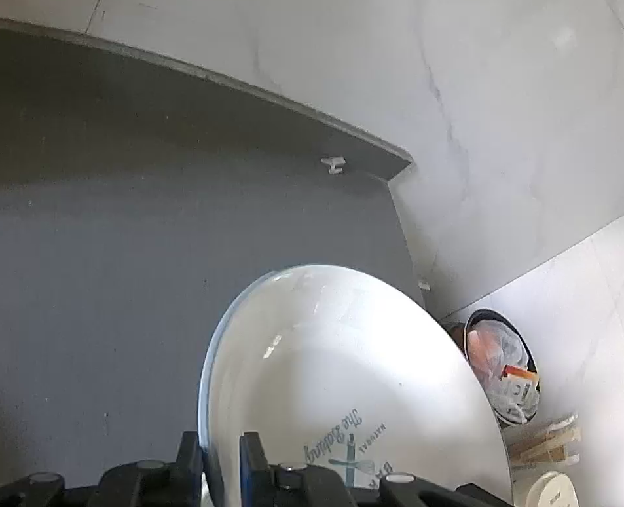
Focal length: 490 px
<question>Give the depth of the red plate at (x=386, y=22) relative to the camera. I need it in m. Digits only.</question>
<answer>Not found.</answer>
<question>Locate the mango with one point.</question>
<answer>No mango in view.</answer>
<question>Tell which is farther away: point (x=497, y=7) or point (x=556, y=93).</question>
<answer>point (x=556, y=93)</answer>
